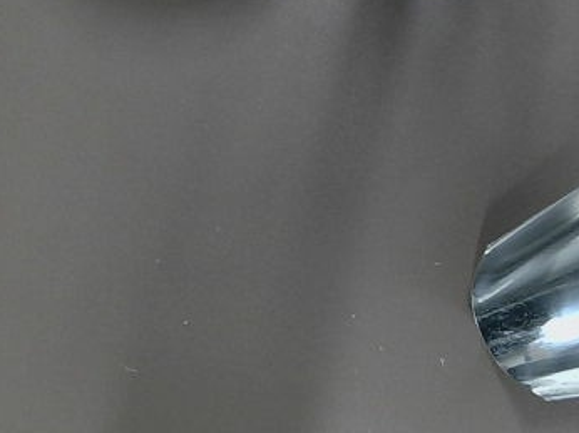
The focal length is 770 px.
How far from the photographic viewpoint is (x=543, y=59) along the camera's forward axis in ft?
1.097

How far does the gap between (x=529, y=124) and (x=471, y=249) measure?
6.0 centimetres

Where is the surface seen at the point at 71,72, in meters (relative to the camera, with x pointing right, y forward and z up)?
(-0.097, 0.358, 0.064)

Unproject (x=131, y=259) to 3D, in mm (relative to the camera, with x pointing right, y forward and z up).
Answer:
(-69, 346, -19)

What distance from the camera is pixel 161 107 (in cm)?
35.1

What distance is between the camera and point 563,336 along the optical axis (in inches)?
12.02

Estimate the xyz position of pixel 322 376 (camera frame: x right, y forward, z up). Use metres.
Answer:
(0.014, 0.331, -0.070)

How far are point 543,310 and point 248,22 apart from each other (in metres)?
0.178

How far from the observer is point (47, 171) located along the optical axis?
35.4cm

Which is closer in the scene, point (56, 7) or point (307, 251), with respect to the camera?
point (307, 251)

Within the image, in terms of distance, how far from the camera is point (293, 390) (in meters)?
0.332

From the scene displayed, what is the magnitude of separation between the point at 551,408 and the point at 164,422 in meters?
0.167

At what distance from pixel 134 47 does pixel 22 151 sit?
6.8cm

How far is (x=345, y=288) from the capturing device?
334 millimetres

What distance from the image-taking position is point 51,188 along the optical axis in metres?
0.353

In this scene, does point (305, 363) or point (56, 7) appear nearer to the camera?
point (305, 363)

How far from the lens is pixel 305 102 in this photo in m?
0.344

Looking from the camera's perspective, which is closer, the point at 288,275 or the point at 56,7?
the point at 288,275

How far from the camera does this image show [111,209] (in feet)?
1.146

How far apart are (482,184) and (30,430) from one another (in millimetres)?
225

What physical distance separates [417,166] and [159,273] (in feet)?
0.401
